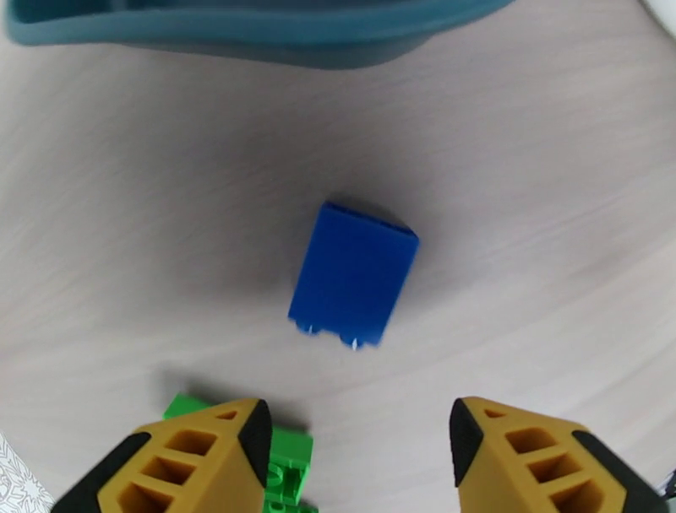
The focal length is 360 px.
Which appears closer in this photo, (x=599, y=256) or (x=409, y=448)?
(x=599, y=256)

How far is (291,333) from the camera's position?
12.6 cm

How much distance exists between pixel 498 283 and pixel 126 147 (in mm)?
149

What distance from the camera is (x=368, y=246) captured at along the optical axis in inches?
4.03

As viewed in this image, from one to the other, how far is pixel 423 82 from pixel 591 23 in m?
0.090

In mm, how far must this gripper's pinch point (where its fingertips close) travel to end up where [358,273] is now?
44

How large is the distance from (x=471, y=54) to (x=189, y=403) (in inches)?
6.81

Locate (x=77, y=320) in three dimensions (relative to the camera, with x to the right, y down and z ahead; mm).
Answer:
(-130, 34, 127)

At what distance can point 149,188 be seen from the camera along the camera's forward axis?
11.4 cm

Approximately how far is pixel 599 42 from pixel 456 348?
145mm

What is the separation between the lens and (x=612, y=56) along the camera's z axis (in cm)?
9.9

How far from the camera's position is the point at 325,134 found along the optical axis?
4.34 inches

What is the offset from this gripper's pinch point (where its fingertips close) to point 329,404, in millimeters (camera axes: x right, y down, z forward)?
(-10, 14, 44)

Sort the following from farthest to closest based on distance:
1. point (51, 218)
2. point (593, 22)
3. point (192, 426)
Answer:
point (51, 218) > point (593, 22) > point (192, 426)

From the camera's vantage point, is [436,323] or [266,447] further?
[436,323]

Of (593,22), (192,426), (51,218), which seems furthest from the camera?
(51,218)

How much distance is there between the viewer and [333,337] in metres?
0.127

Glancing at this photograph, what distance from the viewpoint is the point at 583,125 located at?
4.22 inches

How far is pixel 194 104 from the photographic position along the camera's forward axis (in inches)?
4.23

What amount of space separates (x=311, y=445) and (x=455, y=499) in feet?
0.325

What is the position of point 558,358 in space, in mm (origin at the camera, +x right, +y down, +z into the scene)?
(93, 48, 130)

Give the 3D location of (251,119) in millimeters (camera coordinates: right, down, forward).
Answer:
(-32, -43, 109)

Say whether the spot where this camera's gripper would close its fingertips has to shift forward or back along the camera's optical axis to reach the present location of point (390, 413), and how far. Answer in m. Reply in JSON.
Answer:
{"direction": "forward", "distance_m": 0.045}

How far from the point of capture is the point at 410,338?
0.416 feet

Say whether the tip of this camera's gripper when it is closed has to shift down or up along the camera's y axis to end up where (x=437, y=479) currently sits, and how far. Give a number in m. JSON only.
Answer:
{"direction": "down", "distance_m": 0.068}
